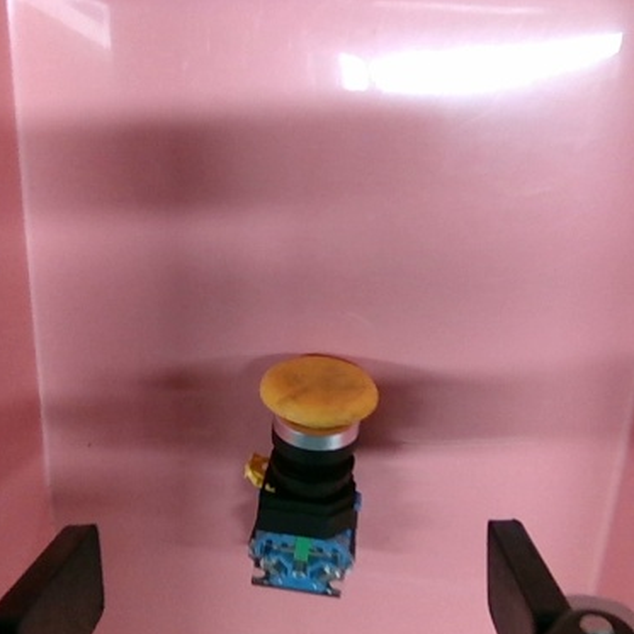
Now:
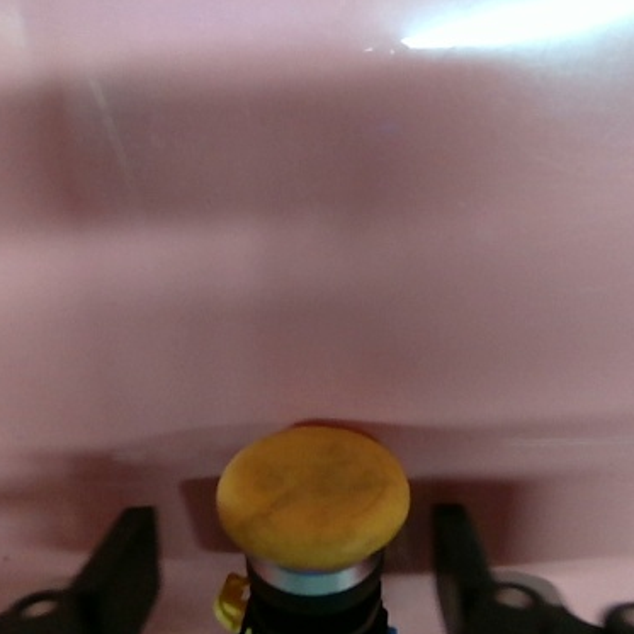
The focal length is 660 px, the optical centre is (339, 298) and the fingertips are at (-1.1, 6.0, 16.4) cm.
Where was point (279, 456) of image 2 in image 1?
[298, 369]
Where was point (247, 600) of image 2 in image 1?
[266, 468]
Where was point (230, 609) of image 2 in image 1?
[255, 473]
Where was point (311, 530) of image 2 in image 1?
[320, 406]
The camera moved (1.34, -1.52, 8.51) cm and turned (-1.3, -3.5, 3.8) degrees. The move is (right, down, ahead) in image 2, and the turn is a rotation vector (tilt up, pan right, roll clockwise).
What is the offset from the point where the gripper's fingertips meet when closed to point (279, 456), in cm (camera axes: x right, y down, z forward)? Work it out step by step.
In image 1: (298, 369)
Lens distortion: small
Corrected for the turn = (298, 369) rotated by (1.3, 3.5, -3.8) degrees = (343, 355)
Shift in y = 355 - 456 = -101 px
Pixels from centre = 355 - 298 = 57 px
Depth = (focal length × move down - pixels from centre × move ahead) / shift = (660 × (-1.52) - 57 × 8.51) / (-101) = (-1003.2 - 485.07) / (-101) = -1488.27 / (-101) = 14.7 cm
Right of the camera = (x - centre x) × depth / focal length = (279 - 339) × 14.7 / 660 = -1.3 cm
Down from the camera = (y - centre y) × depth / focal length = (456 - 298) × 14.7 / 660 = 3.5 cm
Offset = (right, down, depth) - fingertips = (-1.3, 3.5, 14.7) - (-1.1, 6.0, 16.4) = (-0.2, -2.5, -1.7) cm
Between the fingers? no
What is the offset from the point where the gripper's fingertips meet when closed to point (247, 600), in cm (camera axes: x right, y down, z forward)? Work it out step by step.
In image 1: (266, 468)
Lens distortion: small
Corrected for the turn = (266, 468) rotated by (1.3, 3.5, -3.8) degrees = (318, 455)
Shift in y = 455 - 600 = -145 px
Pixels from centre = 455 - 298 = 157 px
Depth = (focal length × move down - pixels from centre × move ahead) / shift = (660 × (-1.52) - 157 × 8.51) / (-145) = (-1003.2 - 1336.07) / (-145) = -2339.27 / (-145) = 16.1 cm
Right of the camera = (x - centre x) × depth / focal length = (247 - 339) × 16.1 / 660 = -2.2 cm
Down from the camera = (y - centre y) × depth / focal length = (600 - 298) × 16.1 / 660 = 7.4 cm
Offset = (right, down, depth) - fingertips = (-2.2, 7.4, 16.1) - (-1.1, 6.0, 16.4) = (-1.1, 1.4, -0.3) cm
Between the fingers? maybe
